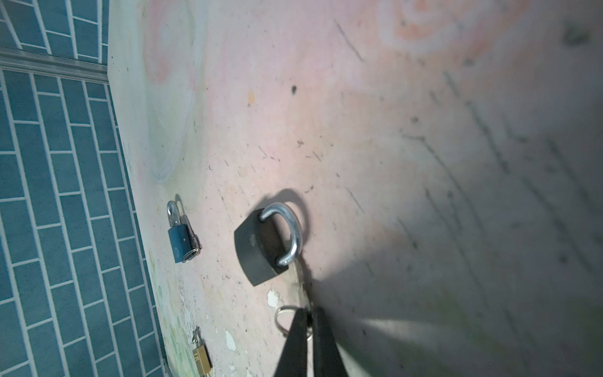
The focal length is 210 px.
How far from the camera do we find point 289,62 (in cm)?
8.7

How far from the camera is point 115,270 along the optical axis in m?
0.54

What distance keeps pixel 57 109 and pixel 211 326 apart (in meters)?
0.65

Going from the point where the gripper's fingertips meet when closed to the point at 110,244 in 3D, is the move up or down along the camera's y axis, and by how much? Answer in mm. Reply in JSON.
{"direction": "down", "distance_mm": 61}

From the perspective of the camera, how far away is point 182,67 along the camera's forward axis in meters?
0.17

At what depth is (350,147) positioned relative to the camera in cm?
7.3

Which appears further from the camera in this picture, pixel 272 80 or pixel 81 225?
pixel 81 225

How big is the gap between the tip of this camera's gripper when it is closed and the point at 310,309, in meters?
0.005

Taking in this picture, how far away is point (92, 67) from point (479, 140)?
802 mm

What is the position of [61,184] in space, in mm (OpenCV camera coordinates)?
(-569, -28, 492)

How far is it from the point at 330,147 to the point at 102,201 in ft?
2.29

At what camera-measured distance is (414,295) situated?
6.5 cm

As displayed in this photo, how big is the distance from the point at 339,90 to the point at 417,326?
0.08m

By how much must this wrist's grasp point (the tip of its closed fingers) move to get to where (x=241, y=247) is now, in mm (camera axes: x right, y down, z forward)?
(-34, -25, 19)

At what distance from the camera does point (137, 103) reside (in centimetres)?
31.5

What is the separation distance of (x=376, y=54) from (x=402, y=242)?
0.05 meters

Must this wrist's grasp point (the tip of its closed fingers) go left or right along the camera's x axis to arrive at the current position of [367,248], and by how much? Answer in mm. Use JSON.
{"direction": "right", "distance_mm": 22}

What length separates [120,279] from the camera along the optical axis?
545 mm

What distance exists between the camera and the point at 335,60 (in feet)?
0.24

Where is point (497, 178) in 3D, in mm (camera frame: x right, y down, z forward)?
(43, -4, 48)

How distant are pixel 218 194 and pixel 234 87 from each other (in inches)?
2.84

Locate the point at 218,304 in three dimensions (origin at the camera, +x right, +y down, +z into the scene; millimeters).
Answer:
(-82, 93, 196)

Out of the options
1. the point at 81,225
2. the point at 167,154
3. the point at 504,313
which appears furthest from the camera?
the point at 81,225

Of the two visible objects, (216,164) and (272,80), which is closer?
(272,80)

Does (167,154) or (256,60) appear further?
(167,154)

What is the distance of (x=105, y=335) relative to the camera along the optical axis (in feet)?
1.70

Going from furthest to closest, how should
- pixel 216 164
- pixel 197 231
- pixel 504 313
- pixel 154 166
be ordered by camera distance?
pixel 154 166, pixel 197 231, pixel 216 164, pixel 504 313
